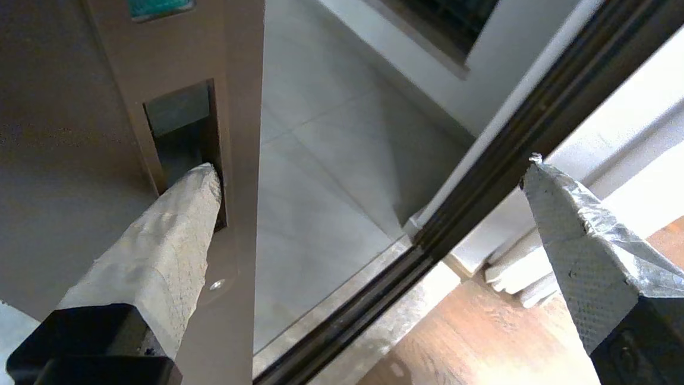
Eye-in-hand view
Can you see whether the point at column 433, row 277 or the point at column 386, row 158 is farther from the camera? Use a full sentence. Of the point at column 433, row 277 and the point at column 386, row 158, the camera is farther from the point at column 386, row 158.
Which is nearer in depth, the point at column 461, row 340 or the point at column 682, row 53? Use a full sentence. Comparing the point at column 461, row 340 with the point at column 682, row 53, the nearer to the camera is the point at column 682, row 53.
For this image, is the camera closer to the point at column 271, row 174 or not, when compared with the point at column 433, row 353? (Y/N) N
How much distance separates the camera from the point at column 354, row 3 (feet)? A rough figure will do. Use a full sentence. The camera sees the point at column 354, row 3 at a depth of 5 ft.
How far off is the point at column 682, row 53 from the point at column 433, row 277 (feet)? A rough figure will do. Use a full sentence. The vector from the point at column 433, row 277 to the point at column 682, row 53 has a length of 3 ft.
